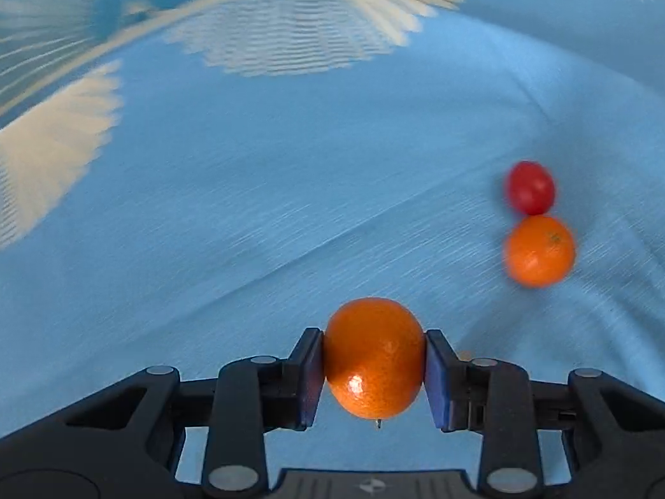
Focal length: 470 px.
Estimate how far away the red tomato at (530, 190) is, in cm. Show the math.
Physical span ≈ 2.9 cm
Opposite edges: (530, 161), (530, 215)
Span in the image = 215 − 161 = 54 px
Distance from the camera = focal length × physical span ÷ span in the image = 470 × 2.9 ÷ 54 = 25.2 cm
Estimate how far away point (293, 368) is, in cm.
10.7
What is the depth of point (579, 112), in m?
0.285
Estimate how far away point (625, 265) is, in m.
0.245
